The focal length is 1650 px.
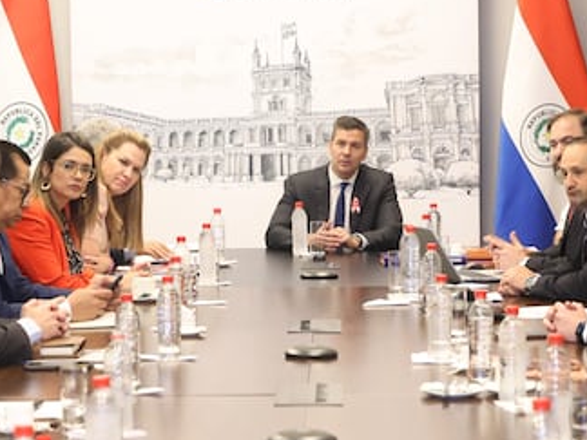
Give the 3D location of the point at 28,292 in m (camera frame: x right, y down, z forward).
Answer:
(-1.09, 0.30, 6.81)

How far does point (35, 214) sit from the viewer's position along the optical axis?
23.3ft

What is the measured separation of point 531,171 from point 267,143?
60.2 inches

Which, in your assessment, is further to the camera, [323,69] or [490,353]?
[323,69]

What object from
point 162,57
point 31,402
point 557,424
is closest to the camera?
point 557,424

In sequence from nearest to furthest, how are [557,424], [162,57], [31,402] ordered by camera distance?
[557,424] → [31,402] → [162,57]

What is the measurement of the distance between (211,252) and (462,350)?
267 cm

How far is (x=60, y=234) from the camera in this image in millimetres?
7338

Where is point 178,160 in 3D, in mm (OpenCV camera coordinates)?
(-662, -344, 9542)

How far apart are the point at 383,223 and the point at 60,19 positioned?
2304 mm

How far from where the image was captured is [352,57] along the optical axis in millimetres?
9504

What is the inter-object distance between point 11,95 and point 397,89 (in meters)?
2.20

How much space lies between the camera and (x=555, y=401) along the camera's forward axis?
338 centimetres

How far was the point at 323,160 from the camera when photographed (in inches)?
378

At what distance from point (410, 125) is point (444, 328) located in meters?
4.80

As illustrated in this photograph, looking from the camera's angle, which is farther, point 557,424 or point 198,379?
point 198,379

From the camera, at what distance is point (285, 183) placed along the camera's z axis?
915 centimetres

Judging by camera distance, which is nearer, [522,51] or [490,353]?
[490,353]

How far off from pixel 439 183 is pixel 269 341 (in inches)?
175

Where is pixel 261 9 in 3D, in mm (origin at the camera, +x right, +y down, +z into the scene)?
(-181, -1201, 9492)

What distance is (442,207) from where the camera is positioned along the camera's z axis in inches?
380

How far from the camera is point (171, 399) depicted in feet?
14.0

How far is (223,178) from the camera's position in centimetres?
960
